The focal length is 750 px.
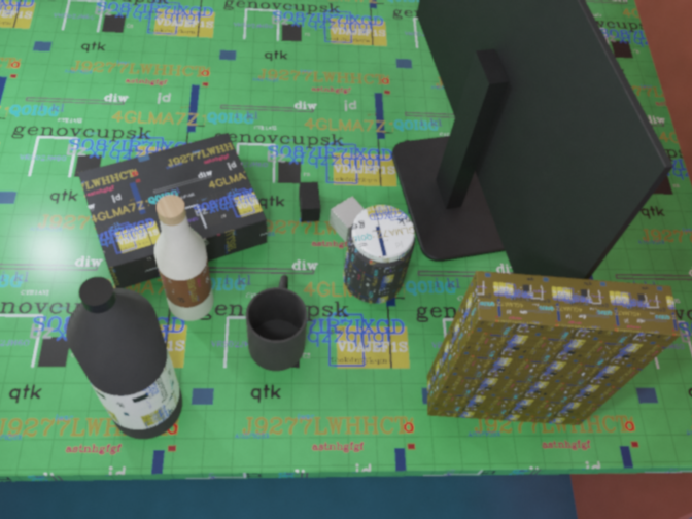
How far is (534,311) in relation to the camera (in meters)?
0.734

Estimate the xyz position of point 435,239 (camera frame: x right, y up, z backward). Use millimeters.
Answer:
(131, 29, -1101)

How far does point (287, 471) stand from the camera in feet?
3.043

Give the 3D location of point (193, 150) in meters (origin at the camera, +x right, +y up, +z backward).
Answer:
(-0.218, 0.155, -1.081)

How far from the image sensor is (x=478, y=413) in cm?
95.9

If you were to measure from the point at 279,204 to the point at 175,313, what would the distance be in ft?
0.754

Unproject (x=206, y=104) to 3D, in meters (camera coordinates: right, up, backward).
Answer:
(-0.222, 0.247, -1.206)

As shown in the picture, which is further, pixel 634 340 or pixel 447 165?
pixel 447 165

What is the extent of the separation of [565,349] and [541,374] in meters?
0.071

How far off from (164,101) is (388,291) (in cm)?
48.9

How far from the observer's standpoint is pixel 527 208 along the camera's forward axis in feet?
2.972

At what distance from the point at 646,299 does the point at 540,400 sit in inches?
8.45

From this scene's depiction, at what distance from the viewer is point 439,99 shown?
125.2 cm

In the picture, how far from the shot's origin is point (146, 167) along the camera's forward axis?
1061 millimetres

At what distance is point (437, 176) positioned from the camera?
1.146m

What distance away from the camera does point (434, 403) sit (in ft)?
3.061

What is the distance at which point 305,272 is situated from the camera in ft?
3.502

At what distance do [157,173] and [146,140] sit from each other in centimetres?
12.8

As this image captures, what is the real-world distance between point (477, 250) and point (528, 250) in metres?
0.178
